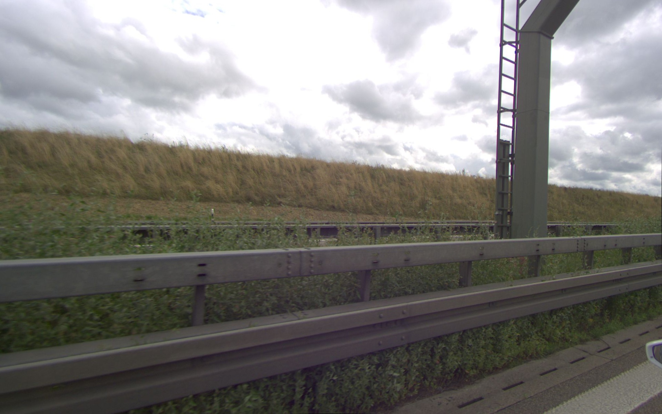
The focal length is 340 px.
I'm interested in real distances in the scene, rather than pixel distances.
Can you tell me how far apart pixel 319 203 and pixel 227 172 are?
6961 mm

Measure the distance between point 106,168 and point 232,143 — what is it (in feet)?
32.0

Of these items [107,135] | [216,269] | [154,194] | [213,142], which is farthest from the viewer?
[213,142]

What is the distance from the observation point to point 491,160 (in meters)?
5.88

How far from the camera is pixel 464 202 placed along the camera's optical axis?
117ft

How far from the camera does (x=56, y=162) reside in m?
20.0

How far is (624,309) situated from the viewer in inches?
198

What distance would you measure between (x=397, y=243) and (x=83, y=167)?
2217cm

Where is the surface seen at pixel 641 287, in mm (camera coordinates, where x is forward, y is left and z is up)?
(5311, -4814, -1170)

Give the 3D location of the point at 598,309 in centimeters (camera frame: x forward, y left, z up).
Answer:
(445, -347, -126)

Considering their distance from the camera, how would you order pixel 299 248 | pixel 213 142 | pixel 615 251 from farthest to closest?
pixel 213 142 > pixel 615 251 > pixel 299 248

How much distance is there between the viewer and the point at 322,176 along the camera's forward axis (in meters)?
29.3

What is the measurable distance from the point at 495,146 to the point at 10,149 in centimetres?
2544

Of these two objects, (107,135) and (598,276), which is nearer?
(598,276)

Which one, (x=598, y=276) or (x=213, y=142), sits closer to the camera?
(x=598, y=276)

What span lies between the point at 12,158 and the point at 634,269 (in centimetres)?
2673

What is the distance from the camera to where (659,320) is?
490 cm

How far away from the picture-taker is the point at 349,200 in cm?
2733

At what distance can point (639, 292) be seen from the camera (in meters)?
5.10

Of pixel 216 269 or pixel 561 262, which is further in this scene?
pixel 561 262

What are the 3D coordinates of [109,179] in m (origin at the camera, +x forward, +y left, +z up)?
(20.06, 13.23, 1.70)

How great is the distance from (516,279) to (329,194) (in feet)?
77.3

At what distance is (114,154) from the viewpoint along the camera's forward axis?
22232 mm
